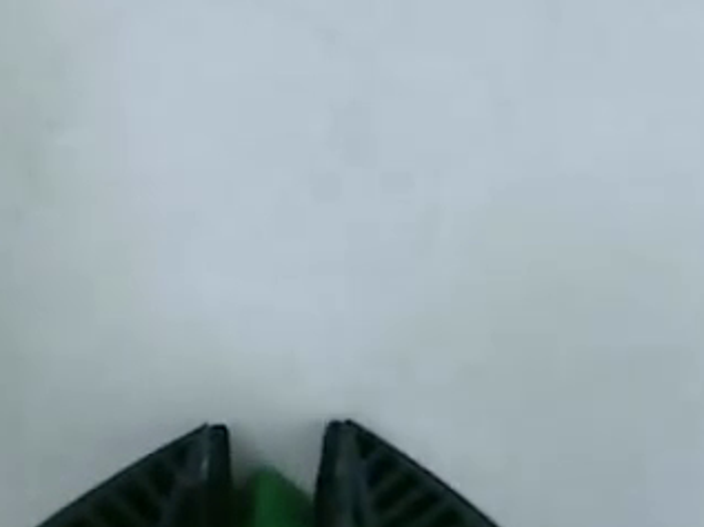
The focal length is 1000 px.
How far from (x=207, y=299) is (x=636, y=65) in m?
0.060

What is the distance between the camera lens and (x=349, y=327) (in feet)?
0.443

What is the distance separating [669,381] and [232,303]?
59 mm

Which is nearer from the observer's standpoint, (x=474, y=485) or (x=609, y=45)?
(x=609, y=45)

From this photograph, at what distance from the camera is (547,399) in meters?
0.137

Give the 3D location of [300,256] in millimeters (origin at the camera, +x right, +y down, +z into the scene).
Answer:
(-7, -1, 131)

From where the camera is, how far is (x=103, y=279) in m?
0.130

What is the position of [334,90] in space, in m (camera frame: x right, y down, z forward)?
(-0.002, -0.020, 0.118)

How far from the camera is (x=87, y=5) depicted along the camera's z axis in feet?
0.377

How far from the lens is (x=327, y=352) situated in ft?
0.447

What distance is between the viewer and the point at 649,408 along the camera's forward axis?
0.136 m

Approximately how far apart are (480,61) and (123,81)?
0.041m

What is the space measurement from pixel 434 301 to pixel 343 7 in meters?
0.039

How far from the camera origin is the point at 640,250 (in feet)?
0.432

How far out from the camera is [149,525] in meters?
0.109

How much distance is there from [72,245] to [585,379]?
0.231 feet

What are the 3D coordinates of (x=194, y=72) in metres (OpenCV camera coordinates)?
(-0.018, -0.022, 0.116)

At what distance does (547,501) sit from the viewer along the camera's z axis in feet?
0.464

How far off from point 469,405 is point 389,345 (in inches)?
0.59
